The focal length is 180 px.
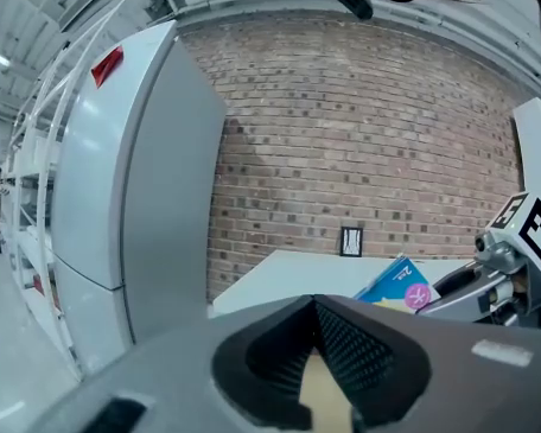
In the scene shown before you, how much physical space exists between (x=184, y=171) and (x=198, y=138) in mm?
167

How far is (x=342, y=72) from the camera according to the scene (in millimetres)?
825

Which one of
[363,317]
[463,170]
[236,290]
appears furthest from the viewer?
[463,170]

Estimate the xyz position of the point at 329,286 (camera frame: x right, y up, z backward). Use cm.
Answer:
(16.1, -20.3, -47.2)

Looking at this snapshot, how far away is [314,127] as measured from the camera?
0.87 m

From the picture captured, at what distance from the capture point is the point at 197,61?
3.444 ft

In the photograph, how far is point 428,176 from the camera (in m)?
0.72

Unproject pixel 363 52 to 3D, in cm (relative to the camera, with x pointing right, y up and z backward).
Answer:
(54.5, 107.1, -78.7)

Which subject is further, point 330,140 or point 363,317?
point 330,140

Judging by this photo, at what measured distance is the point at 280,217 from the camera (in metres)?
0.92

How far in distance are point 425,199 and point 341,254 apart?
22.19 inches

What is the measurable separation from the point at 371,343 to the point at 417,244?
1014 mm

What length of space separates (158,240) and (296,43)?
136.3 centimetres

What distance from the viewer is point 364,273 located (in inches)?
22.69

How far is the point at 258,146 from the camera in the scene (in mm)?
940

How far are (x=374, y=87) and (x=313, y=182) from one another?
70.2 cm

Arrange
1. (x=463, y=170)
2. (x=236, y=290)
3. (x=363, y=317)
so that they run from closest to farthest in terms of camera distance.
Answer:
(x=363, y=317) < (x=236, y=290) < (x=463, y=170)

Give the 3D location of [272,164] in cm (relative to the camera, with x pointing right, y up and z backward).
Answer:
(0.5, 27.5, -92.3)

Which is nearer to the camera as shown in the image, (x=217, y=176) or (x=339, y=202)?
(x=339, y=202)

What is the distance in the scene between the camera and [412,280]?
15.0cm

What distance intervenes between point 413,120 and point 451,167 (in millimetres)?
368

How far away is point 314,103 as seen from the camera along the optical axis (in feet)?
2.84
